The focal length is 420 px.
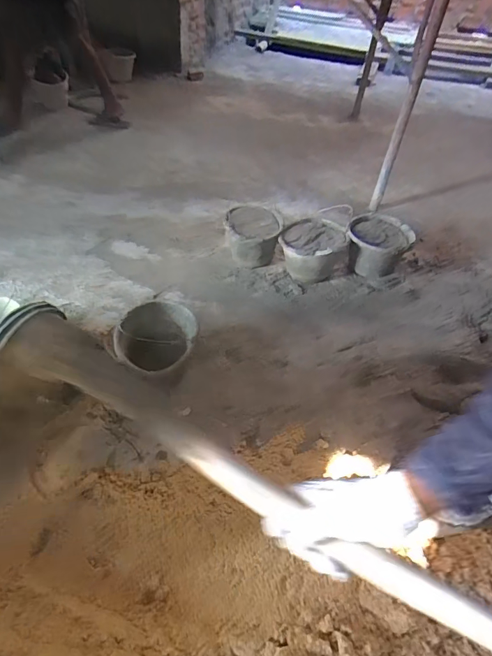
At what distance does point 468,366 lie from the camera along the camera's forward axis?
1.303m

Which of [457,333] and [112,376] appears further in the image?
[457,333]

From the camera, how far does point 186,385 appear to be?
1.222m

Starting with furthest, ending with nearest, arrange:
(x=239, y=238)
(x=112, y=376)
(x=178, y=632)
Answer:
(x=239, y=238), (x=178, y=632), (x=112, y=376)

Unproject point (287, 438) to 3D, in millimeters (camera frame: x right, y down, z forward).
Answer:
(111, 298, 1121)

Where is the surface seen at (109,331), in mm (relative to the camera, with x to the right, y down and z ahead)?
(-439, 12, 1340)

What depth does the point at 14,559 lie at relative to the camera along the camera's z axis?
0.852m

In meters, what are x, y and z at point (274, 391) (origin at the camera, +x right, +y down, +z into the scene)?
(0.085, 0.191, 1.248)

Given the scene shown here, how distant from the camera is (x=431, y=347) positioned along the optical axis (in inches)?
54.24

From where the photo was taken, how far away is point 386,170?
1901 millimetres

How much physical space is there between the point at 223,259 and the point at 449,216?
3.698 feet

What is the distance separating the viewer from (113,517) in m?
0.920

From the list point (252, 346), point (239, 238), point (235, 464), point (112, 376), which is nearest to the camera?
point (235, 464)

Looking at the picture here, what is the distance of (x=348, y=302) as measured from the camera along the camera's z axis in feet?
5.002

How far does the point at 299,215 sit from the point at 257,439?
1255mm

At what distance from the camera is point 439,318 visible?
1474mm

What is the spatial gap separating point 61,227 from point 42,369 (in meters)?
1.421

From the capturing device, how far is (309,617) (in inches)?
29.32

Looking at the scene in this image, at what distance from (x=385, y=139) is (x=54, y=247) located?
1.960 meters

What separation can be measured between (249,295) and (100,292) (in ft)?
1.762

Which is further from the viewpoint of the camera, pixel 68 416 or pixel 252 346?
pixel 252 346

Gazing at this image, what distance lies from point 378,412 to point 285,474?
365 mm

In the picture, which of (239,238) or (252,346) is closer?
(252,346)
